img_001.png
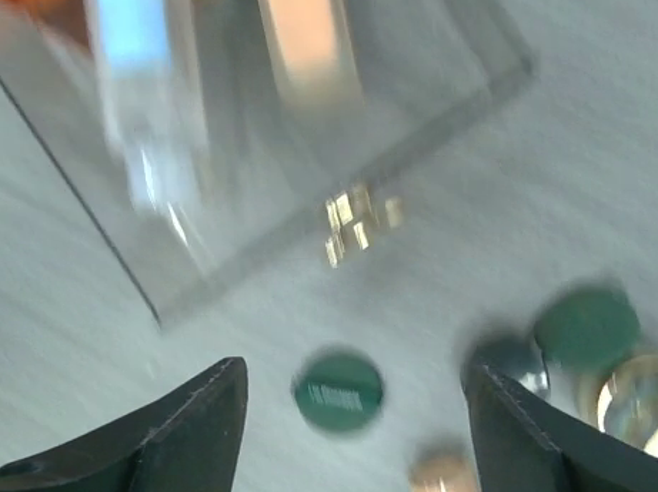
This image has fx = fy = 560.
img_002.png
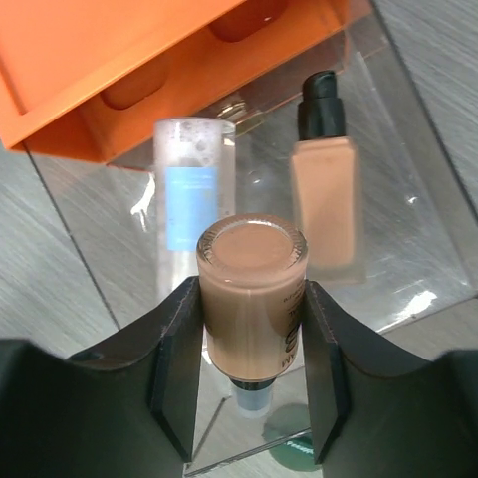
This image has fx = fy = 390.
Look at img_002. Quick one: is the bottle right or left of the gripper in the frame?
right
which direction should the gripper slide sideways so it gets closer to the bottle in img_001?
left
